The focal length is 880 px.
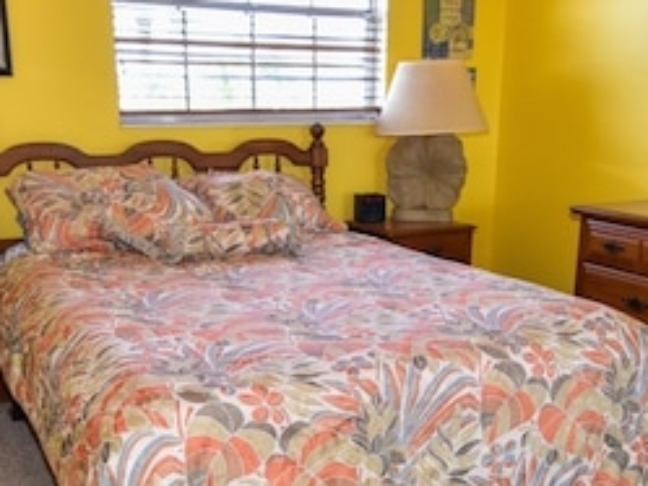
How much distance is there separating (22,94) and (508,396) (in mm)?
2451

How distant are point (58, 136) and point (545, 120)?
90.7 inches

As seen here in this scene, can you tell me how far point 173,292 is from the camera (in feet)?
8.76

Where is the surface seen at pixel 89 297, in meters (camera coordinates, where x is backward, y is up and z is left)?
(-2.61, -0.17, 0.69)

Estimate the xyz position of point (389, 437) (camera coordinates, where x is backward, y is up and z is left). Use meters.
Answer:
(-1.99, -0.45, -0.15)

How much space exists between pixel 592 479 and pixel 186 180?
2070mm

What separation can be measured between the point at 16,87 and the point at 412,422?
2393 millimetres

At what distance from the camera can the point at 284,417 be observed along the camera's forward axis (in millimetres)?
1856

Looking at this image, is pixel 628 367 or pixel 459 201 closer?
pixel 628 367

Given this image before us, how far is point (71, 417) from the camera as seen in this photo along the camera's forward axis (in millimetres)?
2004

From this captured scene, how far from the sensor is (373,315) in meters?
2.38

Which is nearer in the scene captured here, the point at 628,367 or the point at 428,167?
the point at 628,367

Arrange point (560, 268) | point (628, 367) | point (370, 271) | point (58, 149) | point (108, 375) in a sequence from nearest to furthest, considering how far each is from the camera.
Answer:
point (108, 375), point (628, 367), point (370, 271), point (58, 149), point (560, 268)

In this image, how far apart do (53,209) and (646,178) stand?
249 centimetres

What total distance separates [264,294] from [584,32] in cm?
235

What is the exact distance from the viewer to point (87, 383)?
2001mm

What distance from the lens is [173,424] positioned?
1748mm

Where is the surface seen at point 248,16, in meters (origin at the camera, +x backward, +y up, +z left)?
(-4.09, 1.00, 0.34)

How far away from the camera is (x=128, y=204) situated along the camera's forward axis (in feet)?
10.7

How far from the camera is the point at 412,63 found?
4.02m

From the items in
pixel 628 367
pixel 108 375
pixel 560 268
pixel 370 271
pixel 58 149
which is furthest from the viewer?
pixel 560 268

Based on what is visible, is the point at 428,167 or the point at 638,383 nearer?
the point at 638,383

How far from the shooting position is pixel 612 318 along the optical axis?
240 cm
